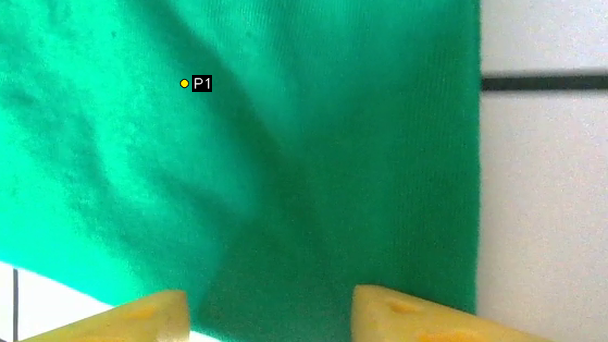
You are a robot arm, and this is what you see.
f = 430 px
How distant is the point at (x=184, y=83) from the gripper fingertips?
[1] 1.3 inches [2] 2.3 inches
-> [2] 2.3 inches
